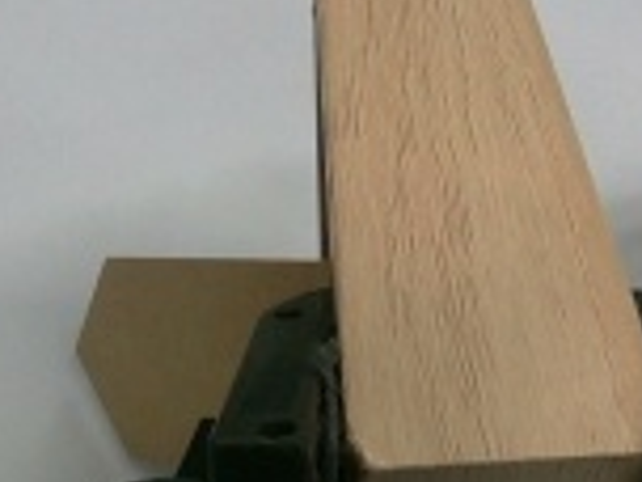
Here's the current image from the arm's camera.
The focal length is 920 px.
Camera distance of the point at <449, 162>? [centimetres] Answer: The point at <449, 162> sits about 9.0 centimetres away.
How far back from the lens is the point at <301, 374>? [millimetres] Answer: I'd estimate 75 millimetres.
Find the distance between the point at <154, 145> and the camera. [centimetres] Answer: 27.6 centimetres.
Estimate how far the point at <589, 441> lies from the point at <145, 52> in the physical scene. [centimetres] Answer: Around 26.3 centimetres, point to point.
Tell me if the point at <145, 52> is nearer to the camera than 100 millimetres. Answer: no
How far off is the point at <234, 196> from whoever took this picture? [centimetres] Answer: 26.7 centimetres from the camera.
